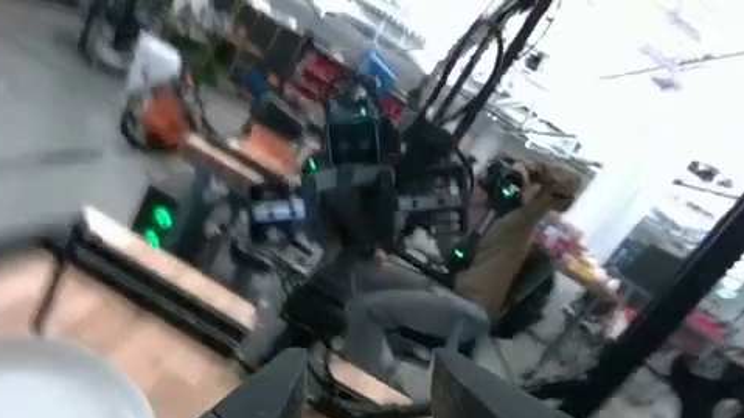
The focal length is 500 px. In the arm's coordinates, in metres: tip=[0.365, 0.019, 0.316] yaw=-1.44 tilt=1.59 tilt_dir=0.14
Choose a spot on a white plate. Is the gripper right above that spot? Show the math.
White plate: at (0, 412)
Where the gripper would land: below the image
Error right in the image ≈ -0.146 m
Error up in the image ≈ 0.223 m
Image right, in the arm's axes = (cos(yaw), sin(yaw)) = (cos(-1.44), sin(-1.44)) = (0.130, -0.991)
Image up, in the arm's axes = (-sin(yaw), cos(yaw)) = (0.991, 0.130)
Move = error right · image right + error up · image up = -0.146 · (0.130, -0.991) + 0.223 · (0.991, 0.130) = (0.202, 0.174) m
New position = tip + move = (0.365, 0.019) + (0.202, 0.174) = (0.567, 0.193) m
Distance to move = √(0.202² + 0.174²) = 0.267 m
Lined up (within 0.02 m)? 0.267 ≥ 0.02, so no
